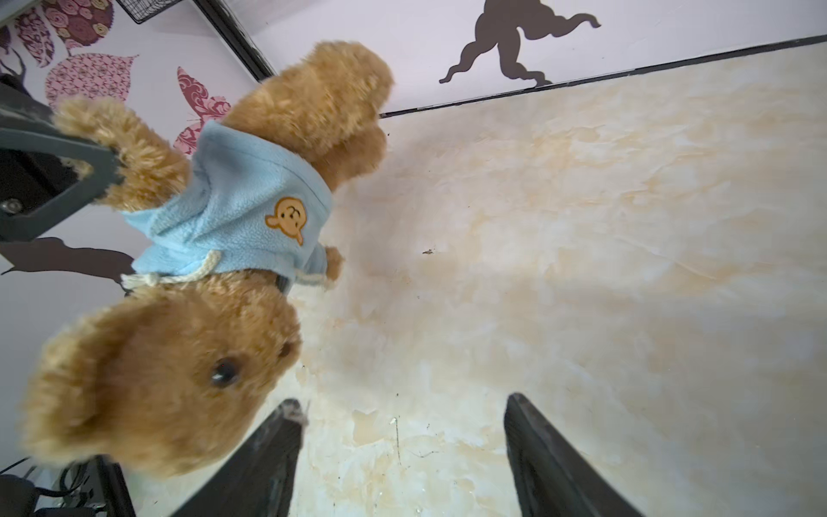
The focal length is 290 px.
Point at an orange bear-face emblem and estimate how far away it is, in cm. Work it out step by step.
Position in the image: (289, 216)
Edge pixels: (282, 233), (301, 201)
Size in the image = √((301 - 282)² + (233 - 201)²) = 37 px
Actual size ≈ 2.5 cm
Distance = focal length × actual size / size in the image = 290 × 2.5 / 37 = 19.6 cm
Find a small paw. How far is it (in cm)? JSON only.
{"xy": [333, 262], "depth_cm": 29.5}
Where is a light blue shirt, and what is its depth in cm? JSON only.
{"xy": [241, 210], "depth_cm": 18.7}
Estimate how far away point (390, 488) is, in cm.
24.7
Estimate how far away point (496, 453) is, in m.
0.227
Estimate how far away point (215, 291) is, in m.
0.177
